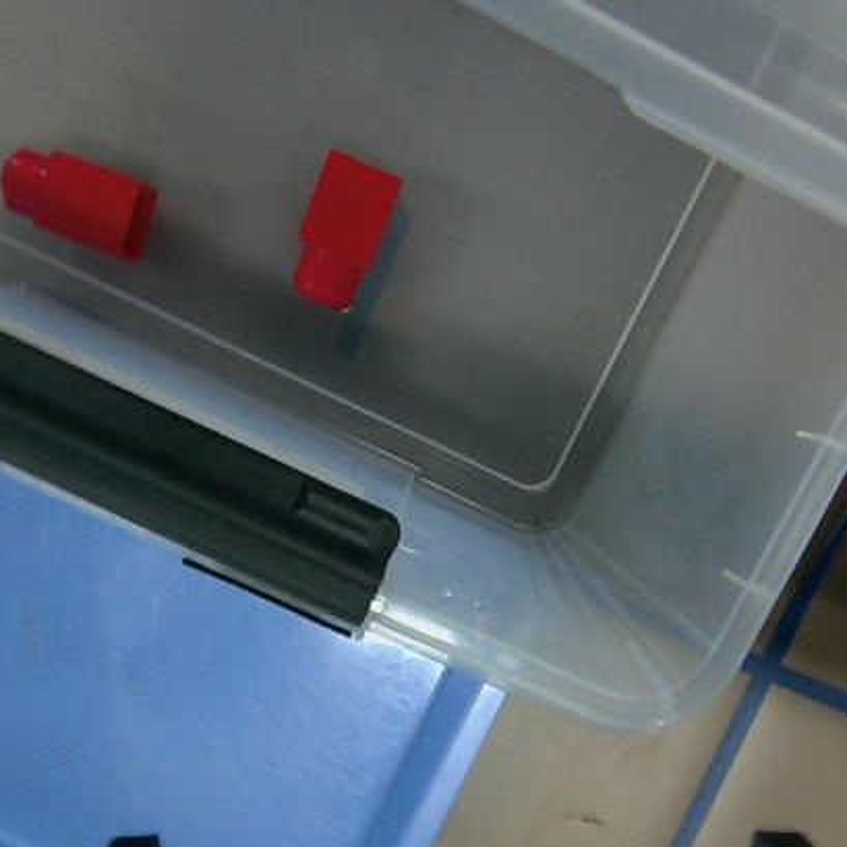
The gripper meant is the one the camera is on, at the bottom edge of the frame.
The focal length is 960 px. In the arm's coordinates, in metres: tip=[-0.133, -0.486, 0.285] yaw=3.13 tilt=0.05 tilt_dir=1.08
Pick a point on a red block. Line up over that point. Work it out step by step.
Red block: pixel (94, 206)
Where the gripper would land: (440, 642)
Offset right in the picture ≈ -0.133 m
Offset up in the picture ≈ 0.140 m
Picture right, in the arm's axes = (cos(yaw), sin(yaw)) = (cos(3.13), sin(3.13)) = (-1.000, 0.012)
Picture up, in the arm's axes = (-sin(yaw), cos(yaw)) = (-0.012, -1.000)
Move = offset right * picture right + offset up * picture up = -0.133 * (-1.000, 0.012) + 0.140 * (-0.012, -1.000) = (0.131, -0.142) m
Target = tip + move = (-0.133, -0.486) + (0.131, -0.142) = (-0.002, -0.628) m
Length of the move = sqrt(0.131^2 + (-0.142)^2) = 0.193 m
Lined up to begin with (within 0.02 m)? 0.193 >= 0.02, so no
